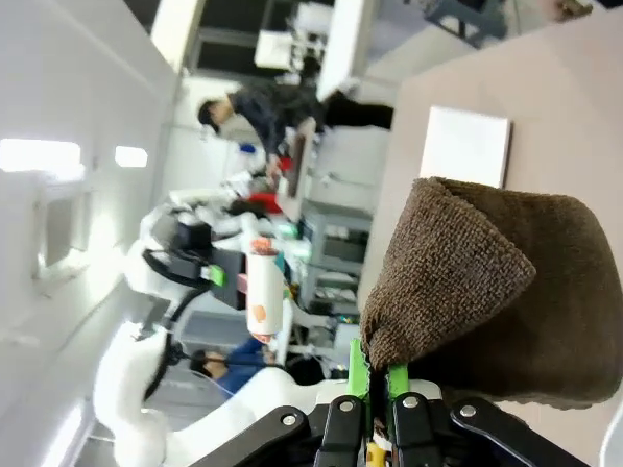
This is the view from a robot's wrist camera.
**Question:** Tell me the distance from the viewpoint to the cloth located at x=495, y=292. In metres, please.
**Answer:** It's 0.103 m away.

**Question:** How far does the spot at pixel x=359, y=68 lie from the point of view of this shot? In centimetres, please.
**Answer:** The depth is 148.5 cm.

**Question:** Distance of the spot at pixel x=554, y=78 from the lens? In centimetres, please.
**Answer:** 37.6 cm from the camera.

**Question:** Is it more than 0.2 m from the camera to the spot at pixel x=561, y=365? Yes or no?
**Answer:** No

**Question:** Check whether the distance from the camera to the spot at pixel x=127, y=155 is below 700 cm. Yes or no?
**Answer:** Yes

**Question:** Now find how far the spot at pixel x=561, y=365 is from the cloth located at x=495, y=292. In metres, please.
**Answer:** It comes to 0.051 m.

